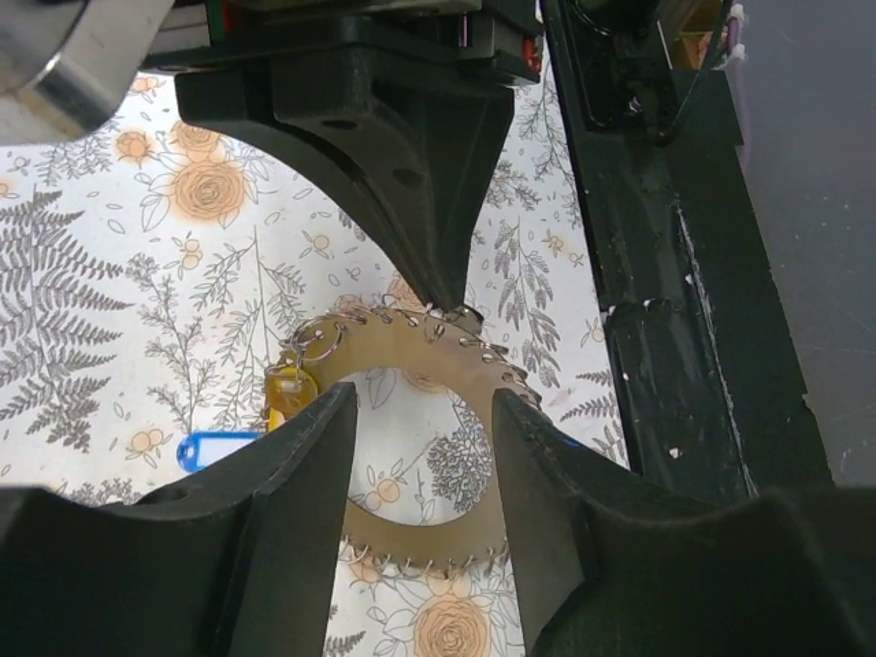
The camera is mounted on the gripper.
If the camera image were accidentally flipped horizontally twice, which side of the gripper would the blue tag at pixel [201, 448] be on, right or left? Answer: left
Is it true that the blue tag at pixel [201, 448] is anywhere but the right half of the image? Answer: yes
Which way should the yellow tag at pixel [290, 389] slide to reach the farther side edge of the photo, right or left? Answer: right
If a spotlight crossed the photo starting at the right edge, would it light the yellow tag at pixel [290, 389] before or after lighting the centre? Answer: after
